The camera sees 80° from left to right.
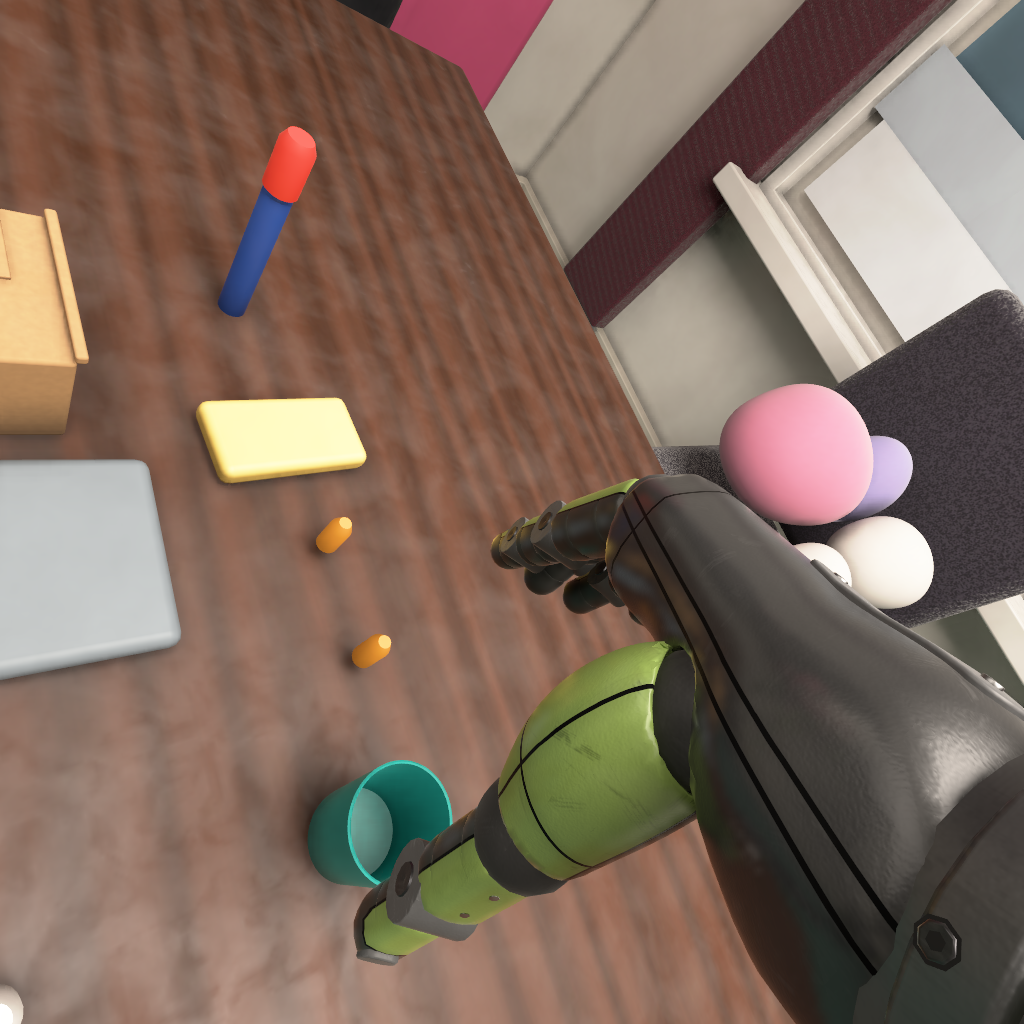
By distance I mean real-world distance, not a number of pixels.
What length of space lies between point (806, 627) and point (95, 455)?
0.487 meters

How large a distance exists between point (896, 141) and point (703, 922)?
77.00 inches

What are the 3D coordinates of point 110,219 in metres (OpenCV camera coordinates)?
(-0.348, -0.254, 0.528)

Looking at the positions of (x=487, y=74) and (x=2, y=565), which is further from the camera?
(x=487, y=74)

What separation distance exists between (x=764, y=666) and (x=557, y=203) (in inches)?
110.69

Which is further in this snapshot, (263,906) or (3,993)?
(263,906)

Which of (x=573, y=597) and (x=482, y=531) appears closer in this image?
(x=573, y=597)

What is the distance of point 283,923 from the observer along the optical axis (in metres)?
0.373

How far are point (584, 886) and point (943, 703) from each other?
1.731 feet

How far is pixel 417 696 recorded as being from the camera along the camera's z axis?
49.7 centimetres

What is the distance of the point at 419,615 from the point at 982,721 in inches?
19.21

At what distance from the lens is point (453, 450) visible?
654 mm

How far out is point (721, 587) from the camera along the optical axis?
0.321ft

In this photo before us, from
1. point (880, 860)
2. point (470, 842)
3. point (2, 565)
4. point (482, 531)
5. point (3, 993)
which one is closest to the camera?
point (880, 860)

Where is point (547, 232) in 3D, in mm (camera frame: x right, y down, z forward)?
(149, -1174, 2555)

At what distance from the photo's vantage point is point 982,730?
0.068 meters

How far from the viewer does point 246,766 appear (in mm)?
400

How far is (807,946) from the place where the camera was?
6.5 cm

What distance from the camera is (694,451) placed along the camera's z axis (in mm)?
1442

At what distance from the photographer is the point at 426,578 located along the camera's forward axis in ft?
1.824

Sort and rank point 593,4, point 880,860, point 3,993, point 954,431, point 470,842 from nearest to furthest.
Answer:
point 880,860 → point 470,842 → point 3,993 → point 954,431 → point 593,4

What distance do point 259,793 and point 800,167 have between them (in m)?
2.131

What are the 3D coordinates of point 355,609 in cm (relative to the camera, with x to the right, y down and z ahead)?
(-12.8, 8.0, 49.9)
